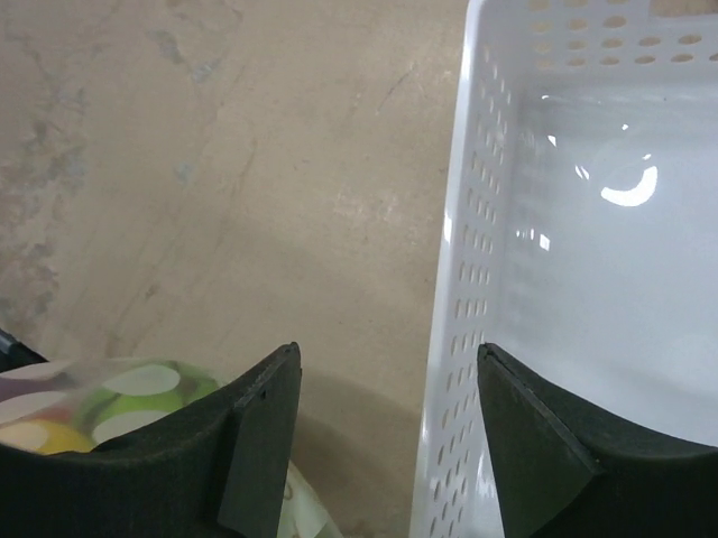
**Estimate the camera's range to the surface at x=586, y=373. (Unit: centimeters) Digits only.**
23.2

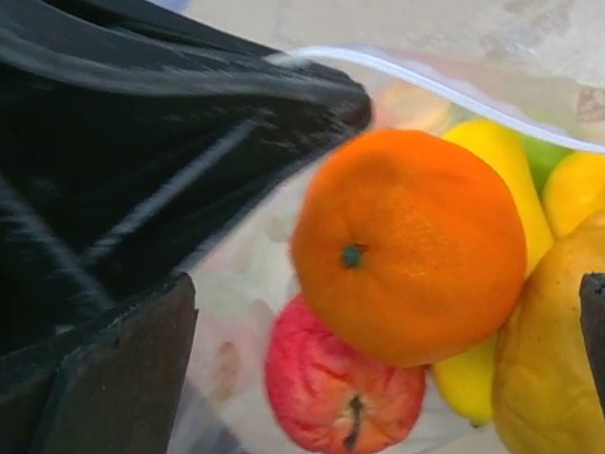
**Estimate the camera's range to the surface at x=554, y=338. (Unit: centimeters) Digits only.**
18.2

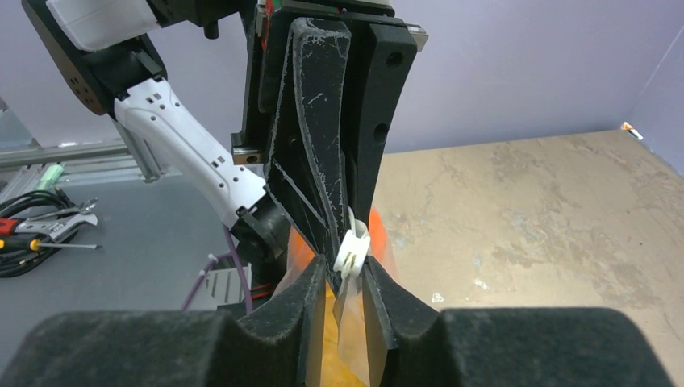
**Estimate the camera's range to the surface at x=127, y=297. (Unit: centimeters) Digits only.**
51.0

